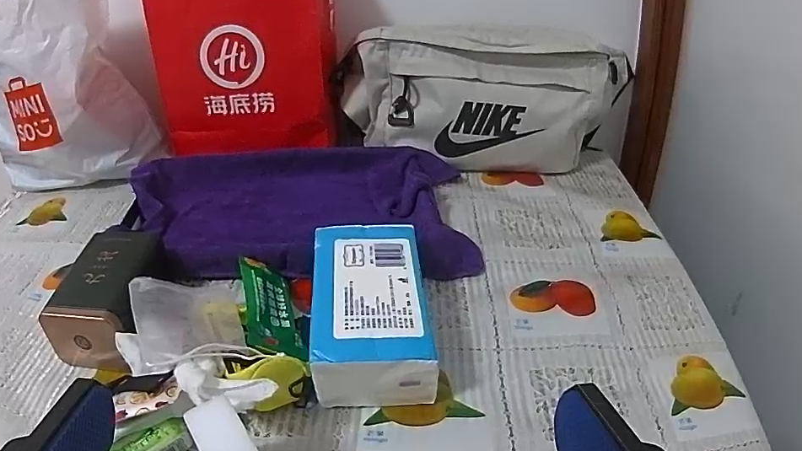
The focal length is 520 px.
**Question:** What's the range from the camera to the purple towel? Tell me briefly.
**Answer:** Somewhere near 601 millimetres.

**Question:** Would you mind estimating how wide the blue tissue box is? Tell me briefly.
**Answer:** Best guess: 86 millimetres.

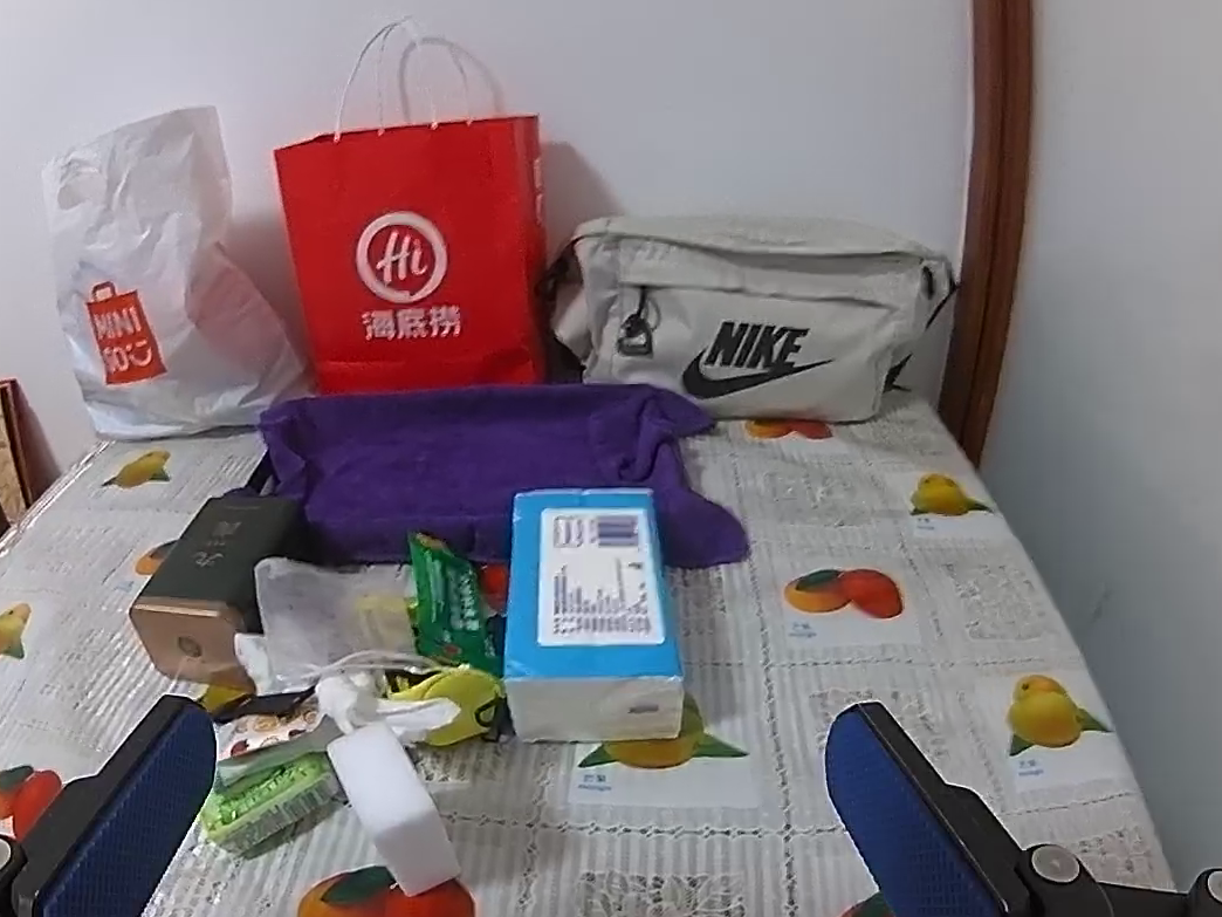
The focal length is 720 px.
**Question:** What's the range from the camera to the red paper bag near (419, 237)? Tell me briefly.
**Answer:** Somewhere near 615 millimetres.

